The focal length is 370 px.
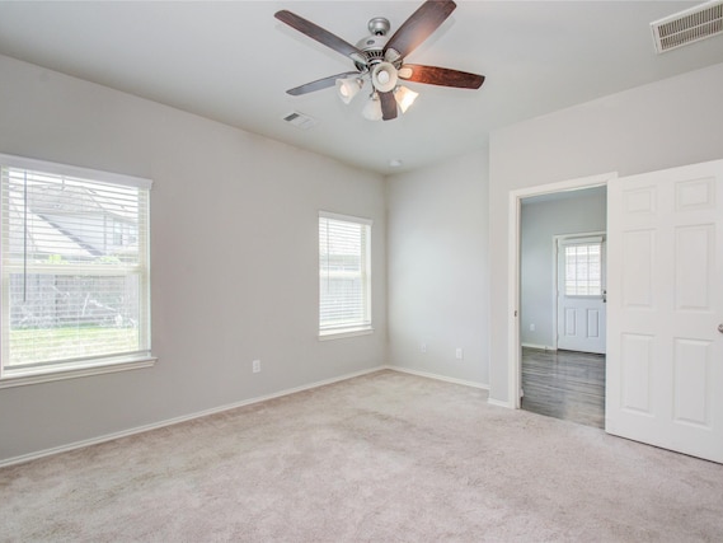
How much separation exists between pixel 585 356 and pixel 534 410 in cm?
318

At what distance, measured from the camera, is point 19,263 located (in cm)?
272

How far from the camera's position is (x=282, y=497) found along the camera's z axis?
7.19ft

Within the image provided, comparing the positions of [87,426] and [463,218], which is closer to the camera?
[87,426]

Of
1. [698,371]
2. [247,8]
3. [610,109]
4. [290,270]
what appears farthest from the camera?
[290,270]

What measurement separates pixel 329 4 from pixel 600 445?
3527mm

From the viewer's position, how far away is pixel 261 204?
404 cm

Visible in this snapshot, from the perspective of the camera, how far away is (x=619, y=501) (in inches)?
81.5

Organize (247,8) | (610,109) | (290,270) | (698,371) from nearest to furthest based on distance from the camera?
1. (247,8)
2. (698,371)
3. (610,109)
4. (290,270)

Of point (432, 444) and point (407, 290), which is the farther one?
point (407, 290)

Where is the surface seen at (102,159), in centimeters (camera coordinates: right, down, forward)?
(-206, -89, 304)

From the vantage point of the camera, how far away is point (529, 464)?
8.23 feet

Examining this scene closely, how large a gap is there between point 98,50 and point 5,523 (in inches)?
113

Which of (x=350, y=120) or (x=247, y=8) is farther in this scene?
(x=350, y=120)

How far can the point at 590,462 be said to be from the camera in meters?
2.52

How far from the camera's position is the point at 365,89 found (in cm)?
296

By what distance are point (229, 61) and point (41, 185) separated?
1.65m

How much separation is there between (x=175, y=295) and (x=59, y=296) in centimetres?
81

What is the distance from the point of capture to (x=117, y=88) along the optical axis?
3.07 meters

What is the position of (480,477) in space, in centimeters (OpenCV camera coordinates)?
(77, 132, 235)

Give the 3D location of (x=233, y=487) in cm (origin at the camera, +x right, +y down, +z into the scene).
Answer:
(-78, 132, 231)

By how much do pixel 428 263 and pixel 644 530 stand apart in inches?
135

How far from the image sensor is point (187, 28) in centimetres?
233
